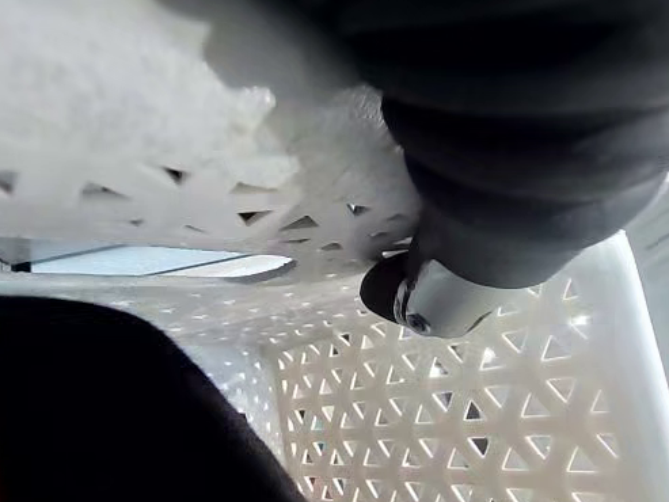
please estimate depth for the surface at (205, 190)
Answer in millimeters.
64 mm.
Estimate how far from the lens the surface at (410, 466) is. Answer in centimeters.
17.5 cm.
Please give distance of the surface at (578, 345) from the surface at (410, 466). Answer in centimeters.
8.9 cm.
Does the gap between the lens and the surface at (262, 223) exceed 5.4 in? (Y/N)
N.
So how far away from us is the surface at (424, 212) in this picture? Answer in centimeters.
7.0 cm.
